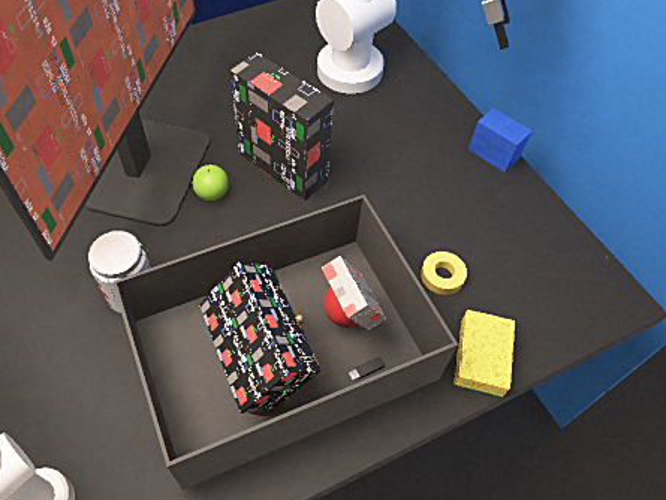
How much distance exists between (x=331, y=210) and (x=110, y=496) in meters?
0.48

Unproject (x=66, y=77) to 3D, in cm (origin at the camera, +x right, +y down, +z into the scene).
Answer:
(-33.3, -21.6, 72.3)

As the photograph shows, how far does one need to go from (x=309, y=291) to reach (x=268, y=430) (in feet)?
0.87

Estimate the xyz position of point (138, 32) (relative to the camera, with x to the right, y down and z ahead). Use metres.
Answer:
(-0.295, -0.330, 0.883)

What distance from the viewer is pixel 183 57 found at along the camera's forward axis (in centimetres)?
122.2

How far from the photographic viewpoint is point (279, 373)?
2.237 feet

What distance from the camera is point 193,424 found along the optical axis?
2.670ft

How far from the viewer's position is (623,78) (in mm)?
996

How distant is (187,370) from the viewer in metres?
0.85

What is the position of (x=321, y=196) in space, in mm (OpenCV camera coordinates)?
(-22, -92, 1043)

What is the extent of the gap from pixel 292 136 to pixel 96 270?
0.35 meters

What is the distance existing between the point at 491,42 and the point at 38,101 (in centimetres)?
90.7

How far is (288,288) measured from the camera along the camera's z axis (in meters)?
0.94

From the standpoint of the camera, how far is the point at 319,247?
0.96m

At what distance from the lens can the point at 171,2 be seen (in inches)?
38.35

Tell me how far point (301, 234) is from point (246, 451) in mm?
318

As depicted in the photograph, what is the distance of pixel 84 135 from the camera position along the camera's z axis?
2.614ft
